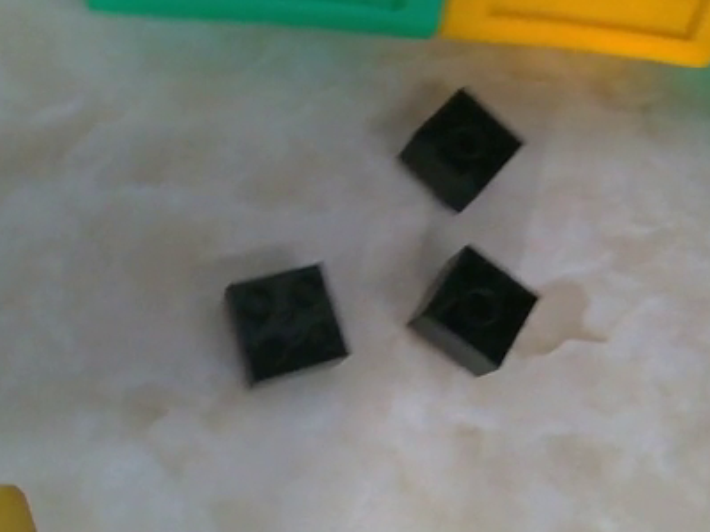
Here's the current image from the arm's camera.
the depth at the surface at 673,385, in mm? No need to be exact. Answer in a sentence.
It's 268mm away.
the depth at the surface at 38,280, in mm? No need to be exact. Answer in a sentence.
It's 225mm away.
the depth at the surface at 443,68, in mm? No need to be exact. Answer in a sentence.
It's 287mm away.
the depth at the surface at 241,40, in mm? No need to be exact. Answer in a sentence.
It's 268mm away.
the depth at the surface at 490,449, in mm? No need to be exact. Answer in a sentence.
It's 243mm away.
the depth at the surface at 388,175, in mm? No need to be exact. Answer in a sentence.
It's 266mm away.
